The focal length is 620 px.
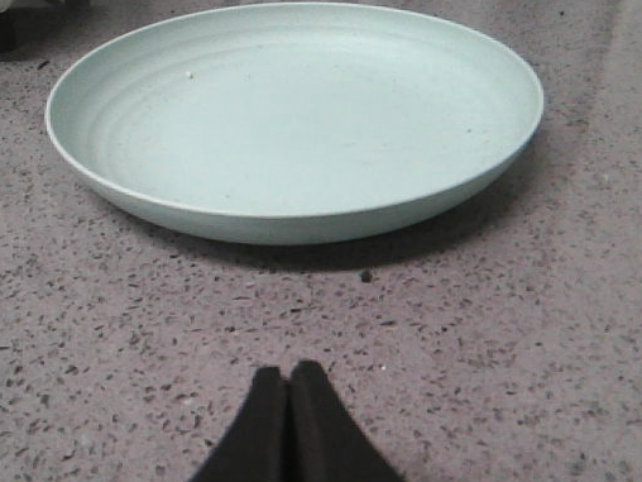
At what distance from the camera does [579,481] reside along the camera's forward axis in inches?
5.90

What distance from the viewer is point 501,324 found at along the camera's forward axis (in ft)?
0.621

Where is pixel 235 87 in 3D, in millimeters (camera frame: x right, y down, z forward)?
(-43, -77, 311)

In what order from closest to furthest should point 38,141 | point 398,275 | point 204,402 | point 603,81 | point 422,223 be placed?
point 204,402, point 398,275, point 422,223, point 38,141, point 603,81

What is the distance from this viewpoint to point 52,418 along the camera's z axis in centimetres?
15.9

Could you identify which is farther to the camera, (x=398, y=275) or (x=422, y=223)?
(x=422, y=223)

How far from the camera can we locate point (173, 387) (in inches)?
6.61

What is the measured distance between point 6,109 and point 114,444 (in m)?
0.214

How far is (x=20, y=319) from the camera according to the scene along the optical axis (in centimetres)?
18.7

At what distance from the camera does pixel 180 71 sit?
320 millimetres

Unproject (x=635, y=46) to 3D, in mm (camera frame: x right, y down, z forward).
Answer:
(178, -111, 368)

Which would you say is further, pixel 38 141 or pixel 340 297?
pixel 38 141

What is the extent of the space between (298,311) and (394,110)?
137mm

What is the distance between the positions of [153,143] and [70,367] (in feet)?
0.401

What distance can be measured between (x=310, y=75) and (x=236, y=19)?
54 mm

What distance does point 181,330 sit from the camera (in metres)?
0.184

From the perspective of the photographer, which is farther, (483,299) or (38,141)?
(38,141)

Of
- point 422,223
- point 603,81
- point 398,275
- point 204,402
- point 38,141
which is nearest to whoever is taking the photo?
point 204,402

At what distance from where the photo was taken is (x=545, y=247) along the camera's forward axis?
219 millimetres

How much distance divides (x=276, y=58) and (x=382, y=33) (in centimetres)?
5.8

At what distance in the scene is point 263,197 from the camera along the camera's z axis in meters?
0.235

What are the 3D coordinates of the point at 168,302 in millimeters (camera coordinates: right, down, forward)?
(-48, 20, 194)

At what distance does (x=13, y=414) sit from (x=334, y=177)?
0.462 ft
